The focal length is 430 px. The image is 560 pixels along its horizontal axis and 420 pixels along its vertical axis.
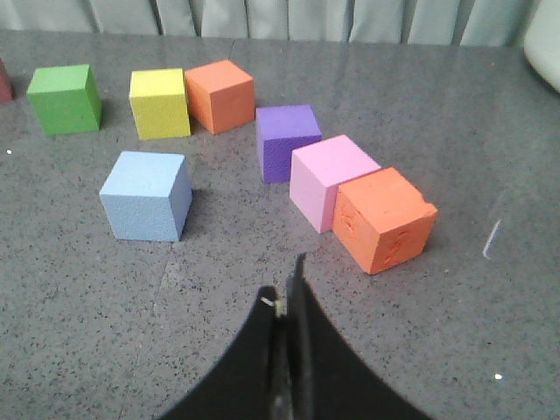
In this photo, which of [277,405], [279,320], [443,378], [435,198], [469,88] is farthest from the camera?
[469,88]

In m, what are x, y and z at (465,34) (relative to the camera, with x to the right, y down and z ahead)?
(0.313, -0.275, 0.724)

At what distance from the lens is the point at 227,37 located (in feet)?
2.437

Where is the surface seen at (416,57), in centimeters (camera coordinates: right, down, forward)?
(22.4, -22.8, 69.5)

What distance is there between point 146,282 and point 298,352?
0.311 metres

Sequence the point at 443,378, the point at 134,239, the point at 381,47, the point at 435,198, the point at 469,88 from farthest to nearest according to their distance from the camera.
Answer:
the point at 381,47 → the point at 469,88 → the point at 435,198 → the point at 134,239 → the point at 443,378

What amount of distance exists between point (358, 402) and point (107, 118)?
1.816ft

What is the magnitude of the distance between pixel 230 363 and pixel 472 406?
287mm

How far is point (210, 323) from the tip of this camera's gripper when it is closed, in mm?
242

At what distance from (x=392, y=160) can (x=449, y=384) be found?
25.8 centimetres

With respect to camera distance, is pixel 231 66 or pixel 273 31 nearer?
pixel 231 66

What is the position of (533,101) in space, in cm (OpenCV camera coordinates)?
(35.1, -13.4, 59.6)

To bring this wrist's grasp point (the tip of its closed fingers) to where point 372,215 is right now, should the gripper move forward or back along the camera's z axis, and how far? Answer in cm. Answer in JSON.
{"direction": "forward", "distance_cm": 23.2}

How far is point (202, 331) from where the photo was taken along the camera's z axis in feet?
1.110

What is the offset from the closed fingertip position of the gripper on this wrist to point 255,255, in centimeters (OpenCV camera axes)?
(-2.3, 1.9, 27.6)

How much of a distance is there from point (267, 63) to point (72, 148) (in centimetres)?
31.9

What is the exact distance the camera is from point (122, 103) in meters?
0.578

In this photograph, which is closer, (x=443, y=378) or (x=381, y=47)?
(x=443, y=378)

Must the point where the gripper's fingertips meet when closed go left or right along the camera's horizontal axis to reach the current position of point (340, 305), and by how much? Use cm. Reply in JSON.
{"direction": "right", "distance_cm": 4.9}

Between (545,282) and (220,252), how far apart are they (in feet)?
0.939

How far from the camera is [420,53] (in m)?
0.703

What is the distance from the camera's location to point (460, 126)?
0.550 meters

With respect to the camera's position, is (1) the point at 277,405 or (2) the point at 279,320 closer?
(1) the point at 277,405

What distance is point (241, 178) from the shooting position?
0.470m

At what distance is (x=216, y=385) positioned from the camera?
71 millimetres

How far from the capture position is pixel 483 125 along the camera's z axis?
0.552m

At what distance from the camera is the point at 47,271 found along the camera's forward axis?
1.237ft
